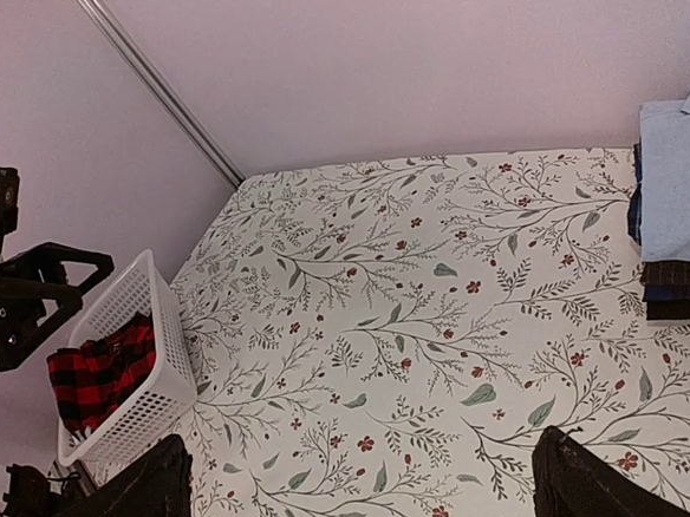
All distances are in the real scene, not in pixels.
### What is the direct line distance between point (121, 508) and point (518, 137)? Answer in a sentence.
Point (121, 508) and point (518, 137) are 583 mm apart.

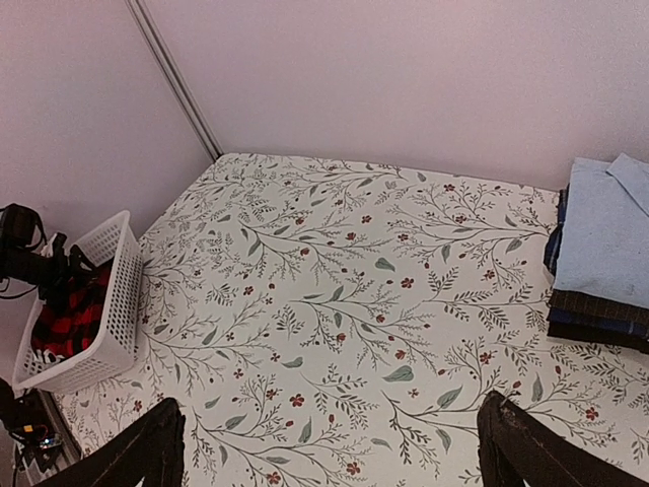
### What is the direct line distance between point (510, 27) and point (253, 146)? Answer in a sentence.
Point (510, 27) and point (253, 146) are 634 mm apart.

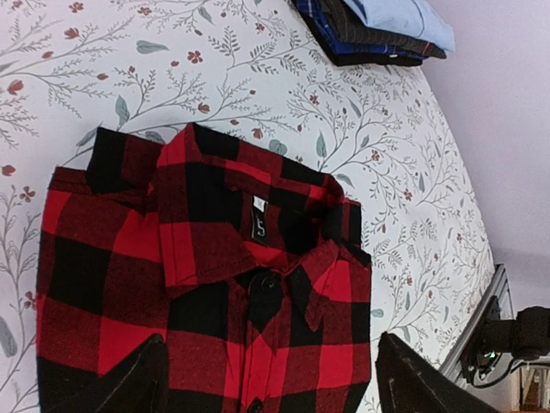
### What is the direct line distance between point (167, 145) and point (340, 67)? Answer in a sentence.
Point (167, 145) and point (340, 67) are 288 mm apart.

